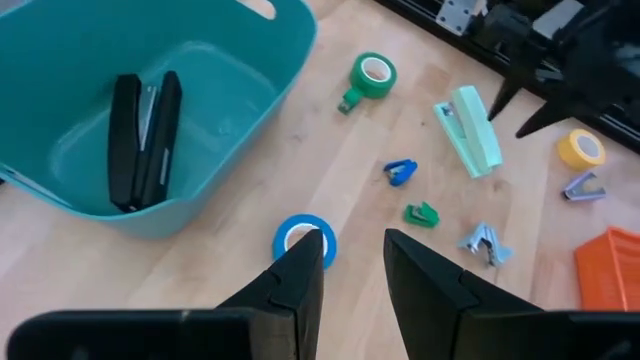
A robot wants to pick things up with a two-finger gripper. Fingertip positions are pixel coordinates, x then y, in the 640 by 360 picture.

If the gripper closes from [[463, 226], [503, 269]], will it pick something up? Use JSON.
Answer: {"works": true}

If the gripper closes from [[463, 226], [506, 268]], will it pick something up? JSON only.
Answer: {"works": true}

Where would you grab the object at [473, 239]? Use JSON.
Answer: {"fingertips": [[469, 219], [495, 275]]}

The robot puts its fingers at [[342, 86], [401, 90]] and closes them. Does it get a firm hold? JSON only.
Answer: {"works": true}

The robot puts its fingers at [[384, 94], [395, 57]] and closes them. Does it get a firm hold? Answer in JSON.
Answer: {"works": false, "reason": "finger_hits_object"}

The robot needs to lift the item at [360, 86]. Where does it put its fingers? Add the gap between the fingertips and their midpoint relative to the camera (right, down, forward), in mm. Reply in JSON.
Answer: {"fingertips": [[342, 77], [394, 97]], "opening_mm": 78, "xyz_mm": [63, -132, 446]}

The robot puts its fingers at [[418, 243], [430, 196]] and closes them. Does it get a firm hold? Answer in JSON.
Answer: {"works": true}

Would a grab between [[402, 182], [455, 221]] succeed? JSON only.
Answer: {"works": false, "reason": "misses"}

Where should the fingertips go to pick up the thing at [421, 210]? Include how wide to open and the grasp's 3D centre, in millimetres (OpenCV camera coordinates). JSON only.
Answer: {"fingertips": [[392, 196], [447, 237]], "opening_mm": 80, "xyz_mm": [115, 40, 382]}

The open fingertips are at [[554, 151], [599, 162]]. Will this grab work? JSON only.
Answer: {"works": true}

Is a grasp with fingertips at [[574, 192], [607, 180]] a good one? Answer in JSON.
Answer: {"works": false, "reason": "finger_hits_object"}

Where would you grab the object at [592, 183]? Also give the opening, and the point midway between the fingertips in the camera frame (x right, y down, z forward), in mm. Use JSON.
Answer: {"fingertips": [[559, 170], [609, 199]], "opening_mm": 86, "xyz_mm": [386, 3, 473]}

